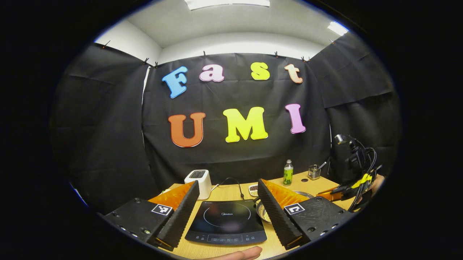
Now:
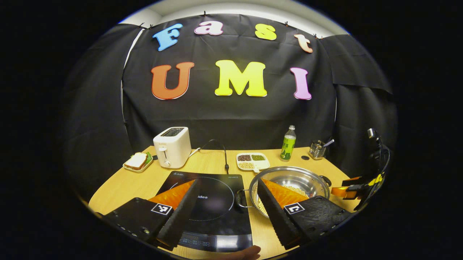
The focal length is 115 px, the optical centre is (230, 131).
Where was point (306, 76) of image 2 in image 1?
[299, 109]
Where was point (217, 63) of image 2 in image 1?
[224, 113]
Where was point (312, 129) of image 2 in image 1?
[310, 156]
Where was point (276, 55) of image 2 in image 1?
[271, 96]
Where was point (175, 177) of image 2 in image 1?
[204, 205]
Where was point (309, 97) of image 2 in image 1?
[303, 130]
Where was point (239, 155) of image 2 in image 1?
[250, 186]
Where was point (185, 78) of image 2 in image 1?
[200, 129]
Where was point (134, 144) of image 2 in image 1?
[158, 183]
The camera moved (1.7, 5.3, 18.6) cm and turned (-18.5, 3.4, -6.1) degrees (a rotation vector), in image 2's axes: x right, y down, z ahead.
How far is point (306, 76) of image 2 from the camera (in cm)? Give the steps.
Same point in image 1: (299, 109)
Lens distortion: too large to triangulate
Estimated depth ~ 63.6 cm
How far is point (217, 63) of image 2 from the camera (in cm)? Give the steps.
Same point in image 1: (224, 113)
Lens distortion: too large to triangulate
Estimated depth ~ 63.6 cm
